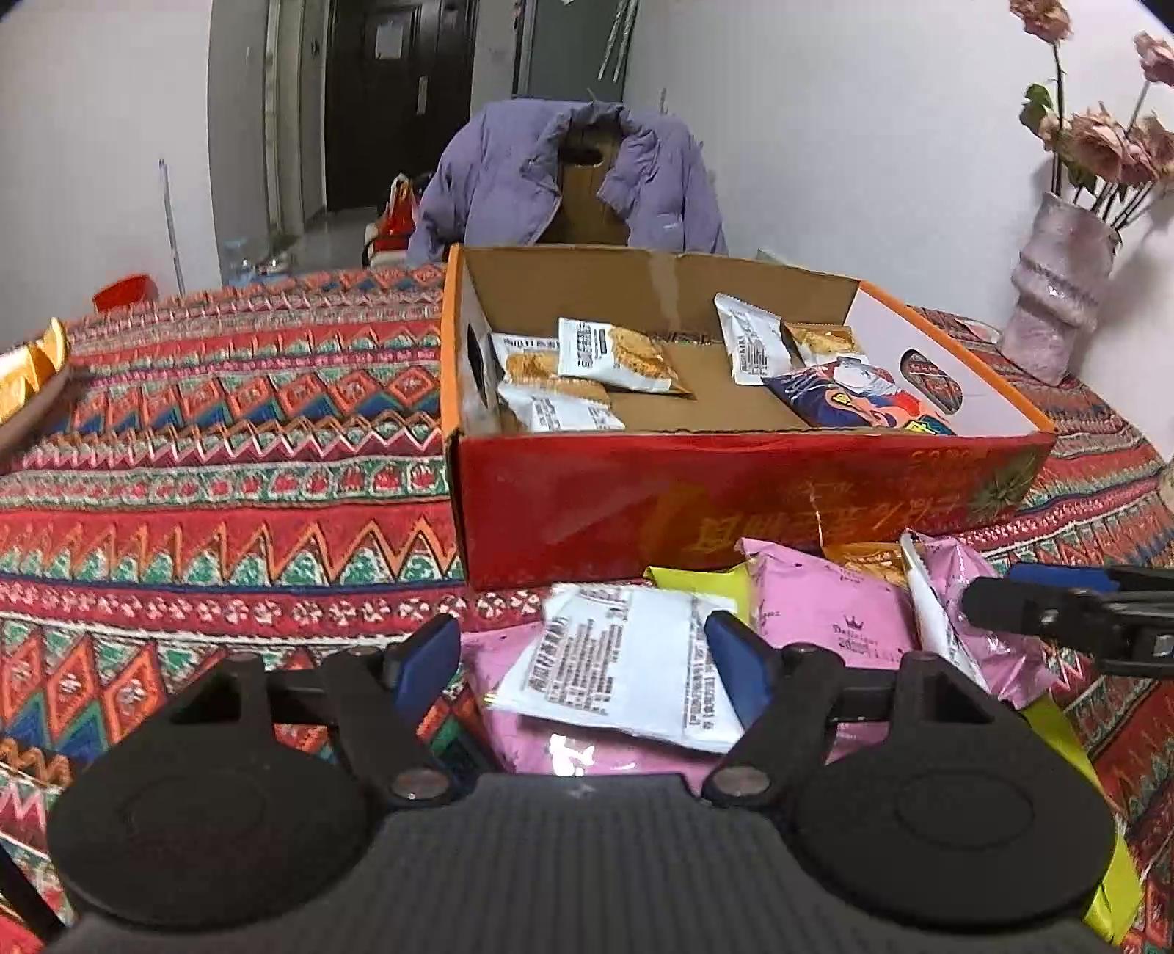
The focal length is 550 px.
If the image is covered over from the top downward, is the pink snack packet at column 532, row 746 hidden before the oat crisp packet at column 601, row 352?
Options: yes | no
no
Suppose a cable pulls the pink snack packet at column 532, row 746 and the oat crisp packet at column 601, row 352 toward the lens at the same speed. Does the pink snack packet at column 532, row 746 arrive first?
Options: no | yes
yes
